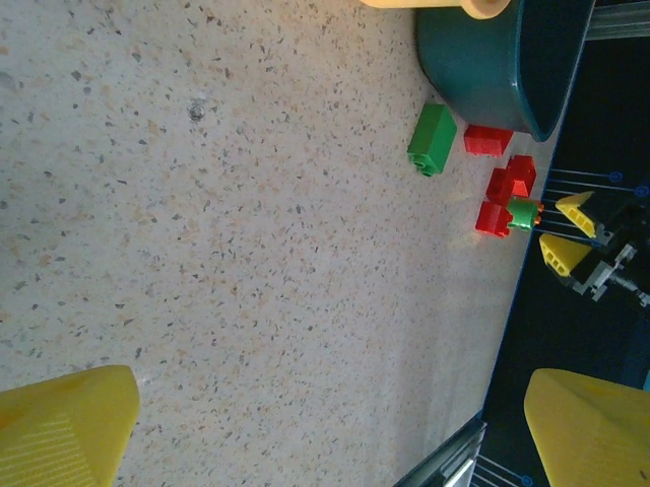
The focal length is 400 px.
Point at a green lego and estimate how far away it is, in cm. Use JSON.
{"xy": [432, 141], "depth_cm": 26.7}
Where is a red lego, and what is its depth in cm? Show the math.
Position in the image: (483, 141)
Edges: (465, 138), (507, 144)
Size in the image = √((507 − 465)² + (144 − 138)²) = 42 px
Physical size ≈ 3.5 cm
Depth = focal length × physical size / size in the image = 400 × 3.5 / 42 = 33.3 cm
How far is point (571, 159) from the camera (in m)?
0.680
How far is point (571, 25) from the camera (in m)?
0.310
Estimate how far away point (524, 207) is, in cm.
47.9
